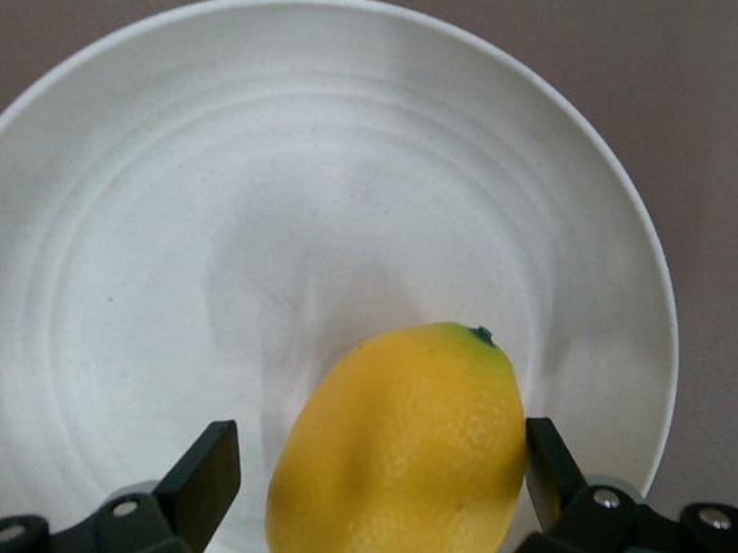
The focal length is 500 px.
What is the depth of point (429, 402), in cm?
12.5
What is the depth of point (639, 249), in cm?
15.3
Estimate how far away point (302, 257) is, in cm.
16.3
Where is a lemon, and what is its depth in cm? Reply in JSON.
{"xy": [405, 454], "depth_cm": 11.9}
